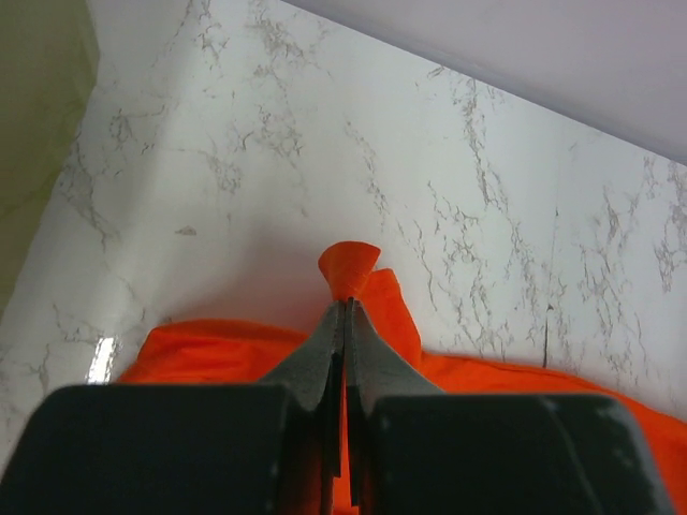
what depth is the spot at pixel [507, 268] at
(in cm) Leave out the unit.
Answer: 34.5
what depth is the spot at pixel [442, 177] at
(in cm) Leave out the unit.
Answer: 32.7
what depth is the spot at pixel [220, 138] at
(in cm) Leave out the unit.
Answer: 27.0
